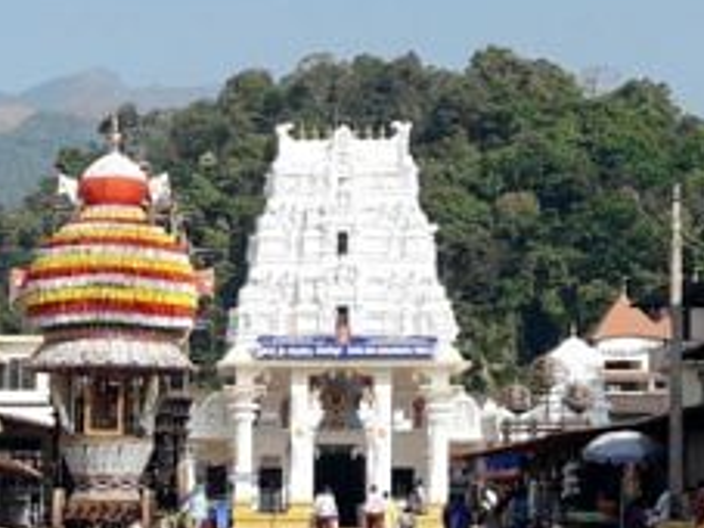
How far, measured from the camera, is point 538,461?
5625 cm

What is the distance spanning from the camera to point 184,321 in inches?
2512

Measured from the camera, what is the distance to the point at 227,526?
7739cm

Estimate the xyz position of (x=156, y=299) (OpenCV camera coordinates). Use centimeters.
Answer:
(-543, 99, 6301)

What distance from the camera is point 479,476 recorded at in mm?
73136

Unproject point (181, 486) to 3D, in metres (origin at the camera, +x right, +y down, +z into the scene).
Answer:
(-5.47, 7.11, 72.52)

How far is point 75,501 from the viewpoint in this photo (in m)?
61.8

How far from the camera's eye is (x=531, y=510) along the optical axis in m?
52.3

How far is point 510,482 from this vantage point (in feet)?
211

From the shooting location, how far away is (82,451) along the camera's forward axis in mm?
61849

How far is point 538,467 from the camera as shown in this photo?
5769 centimetres
